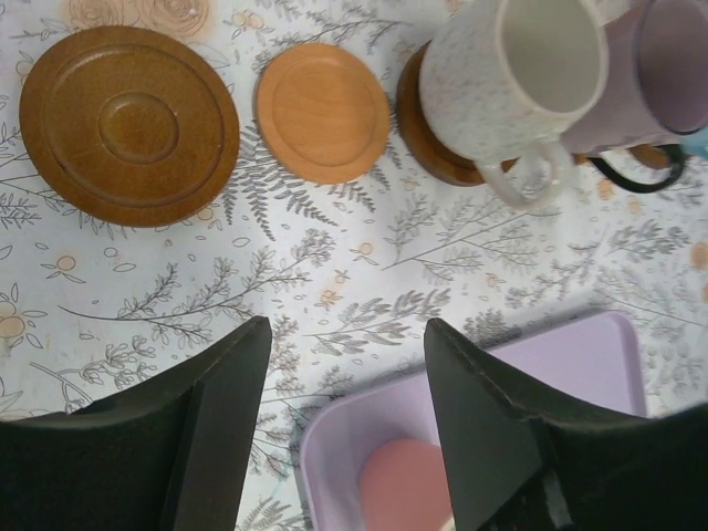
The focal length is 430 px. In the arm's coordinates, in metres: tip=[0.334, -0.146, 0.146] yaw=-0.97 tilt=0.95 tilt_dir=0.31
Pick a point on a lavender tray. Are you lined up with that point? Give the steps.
Lavender tray: pixel (586, 358)
Spot straight below the gripper: (271, 305)
Gap right in the image ≈ 0.267 m
Gap up in the image ≈ -0.051 m
Image right, in the arm's axes = (cos(yaw), sin(yaw)) = (cos(-0.97), sin(-0.97)) = (0.565, -0.825)
Image up, in the arm's axes = (-sin(yaw), cos(yaw)) = (0.825, 0.565)
Move = gap right × image right + gap up × image up = 0.267 × (0.565, -0.825) + (-0.051) × (0.825, 0.565) = (0.109, -0.249) m
Goal = tip + move = (0.334, -0.146) + (0.109, -0.249) = (0.443, -0.395) m
Length of the move = √(0.109² + (-0.249)²) = 0.272 m
Lined up (within 0.02 m)? 0.272 ≥ 0.02, so no
